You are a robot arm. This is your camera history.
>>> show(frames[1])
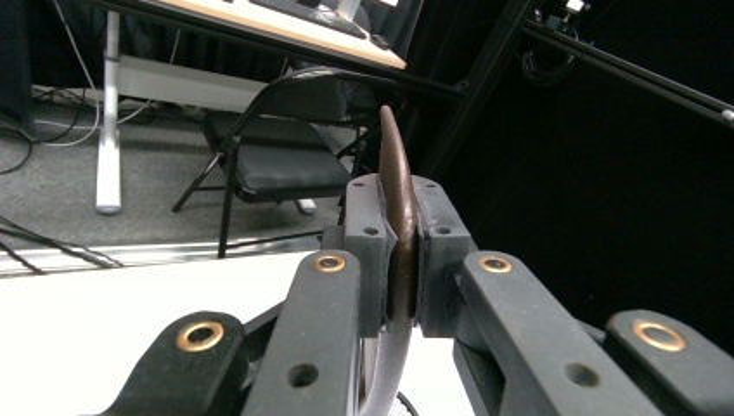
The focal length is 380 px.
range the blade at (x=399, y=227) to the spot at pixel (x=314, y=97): 84 cm
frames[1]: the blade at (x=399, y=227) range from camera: 9 cm
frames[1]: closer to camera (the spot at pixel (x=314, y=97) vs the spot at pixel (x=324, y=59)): the spot at pixel (x=314, y=97)
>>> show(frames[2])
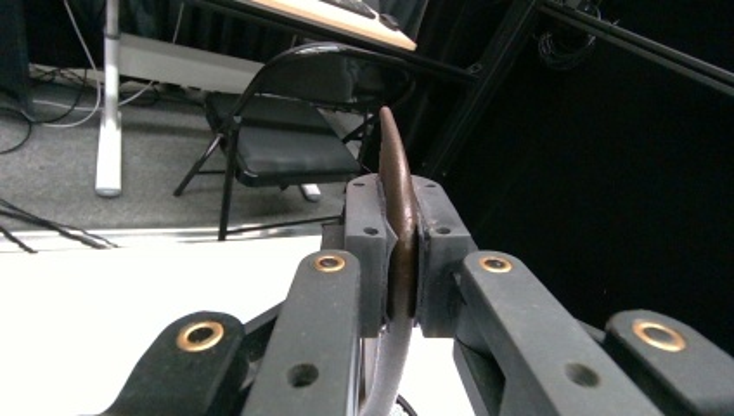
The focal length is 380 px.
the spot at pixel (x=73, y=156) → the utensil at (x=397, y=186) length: 160 cm
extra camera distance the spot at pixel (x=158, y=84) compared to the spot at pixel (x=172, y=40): 28 cm
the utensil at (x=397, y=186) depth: 10 cm
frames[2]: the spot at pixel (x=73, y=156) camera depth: 131 cm
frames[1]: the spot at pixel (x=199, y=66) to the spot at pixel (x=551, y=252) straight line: 156 cm
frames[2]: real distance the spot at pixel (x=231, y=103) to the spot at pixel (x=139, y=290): 87 cm
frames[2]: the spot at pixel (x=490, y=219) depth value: 134 cm
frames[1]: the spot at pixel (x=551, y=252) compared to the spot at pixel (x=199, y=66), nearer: the spot at pixel (x=551, y=252)
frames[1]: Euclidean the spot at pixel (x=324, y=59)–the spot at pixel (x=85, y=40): 101 cm
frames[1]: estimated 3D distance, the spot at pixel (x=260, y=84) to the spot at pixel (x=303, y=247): 73 cm
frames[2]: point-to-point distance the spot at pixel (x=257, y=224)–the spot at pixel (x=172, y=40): 84 cm
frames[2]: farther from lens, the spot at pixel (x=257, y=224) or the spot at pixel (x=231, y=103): the spot at pixel (x=257, y=224)
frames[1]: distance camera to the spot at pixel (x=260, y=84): 161 cm
